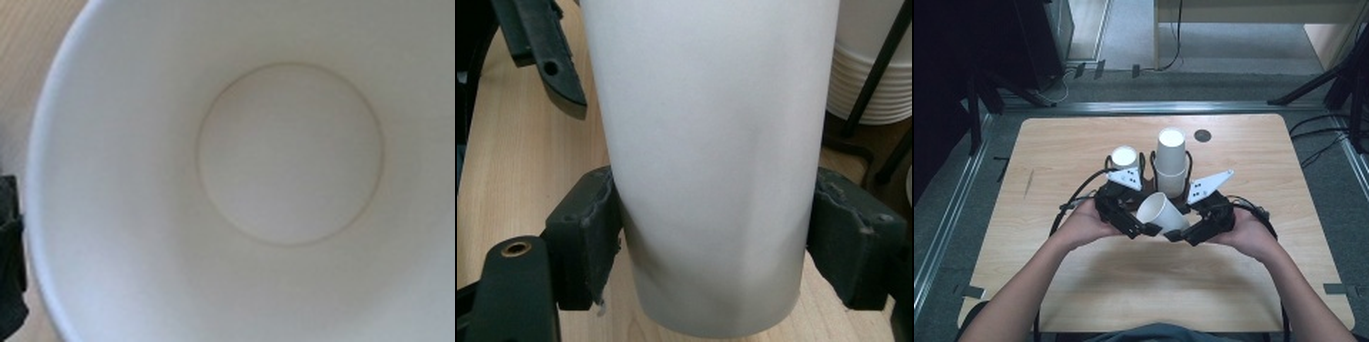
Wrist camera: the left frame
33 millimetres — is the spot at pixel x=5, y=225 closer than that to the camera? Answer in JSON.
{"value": false}
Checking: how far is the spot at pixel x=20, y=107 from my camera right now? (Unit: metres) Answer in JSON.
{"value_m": 0.237}
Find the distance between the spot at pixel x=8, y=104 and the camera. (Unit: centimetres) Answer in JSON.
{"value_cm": 23.6}
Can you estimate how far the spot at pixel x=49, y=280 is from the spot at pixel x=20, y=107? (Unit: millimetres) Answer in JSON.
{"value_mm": 181}
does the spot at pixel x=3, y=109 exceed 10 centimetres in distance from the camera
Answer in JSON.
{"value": true}
